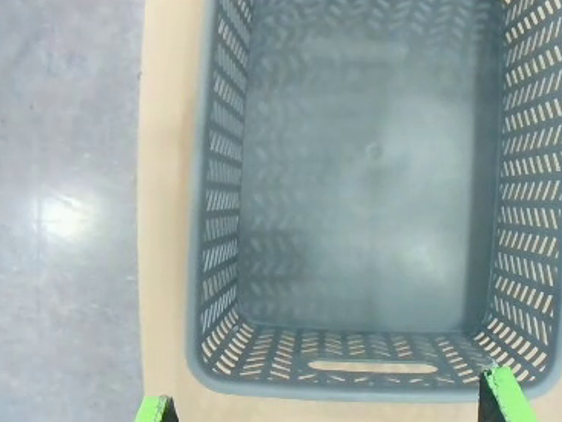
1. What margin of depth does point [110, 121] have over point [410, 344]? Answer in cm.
Approximately 93.9 centimeters
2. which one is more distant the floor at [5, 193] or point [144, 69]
The floor at [5, 193]
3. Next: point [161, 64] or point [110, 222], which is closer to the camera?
Point [161, 64]
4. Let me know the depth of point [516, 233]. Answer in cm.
Approximately 36.2 centimeters
